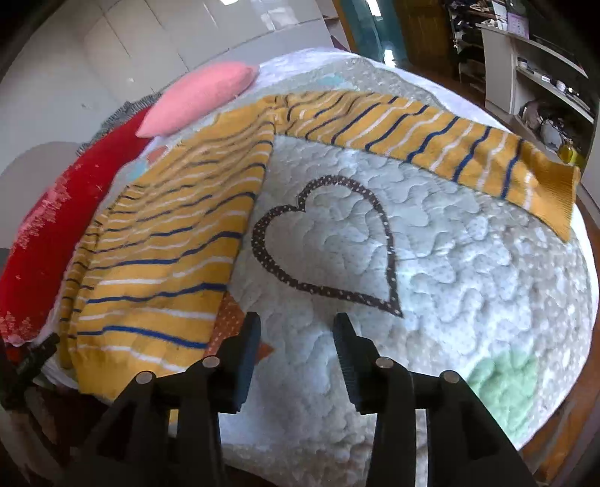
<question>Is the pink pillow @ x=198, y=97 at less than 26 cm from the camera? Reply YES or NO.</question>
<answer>NO.</answer>
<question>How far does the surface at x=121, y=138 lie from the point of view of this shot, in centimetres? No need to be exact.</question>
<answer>61 cm.</answer>
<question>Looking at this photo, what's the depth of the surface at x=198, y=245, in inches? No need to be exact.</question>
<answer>8 in.</answer>
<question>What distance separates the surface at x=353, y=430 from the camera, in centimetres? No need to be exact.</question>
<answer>9 cm.</answer>
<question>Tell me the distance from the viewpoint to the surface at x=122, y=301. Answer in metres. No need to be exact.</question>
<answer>0.19 m.</answer>
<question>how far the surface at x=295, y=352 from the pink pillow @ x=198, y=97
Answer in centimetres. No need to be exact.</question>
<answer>70 cm.</answer>
